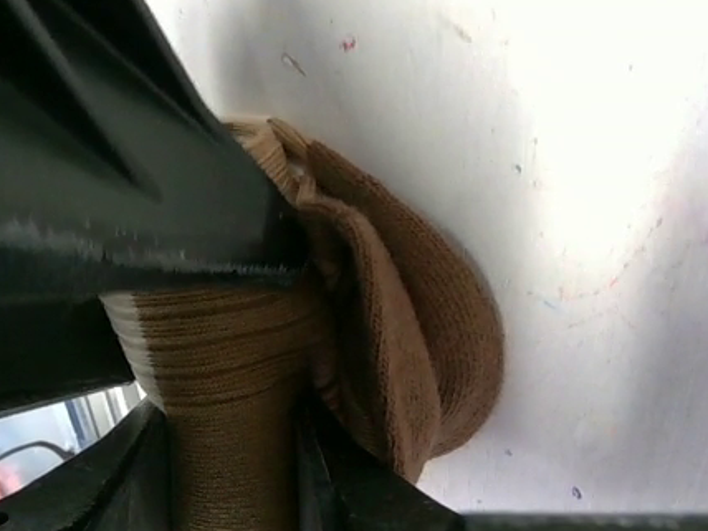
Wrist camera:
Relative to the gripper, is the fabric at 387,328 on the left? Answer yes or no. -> No.
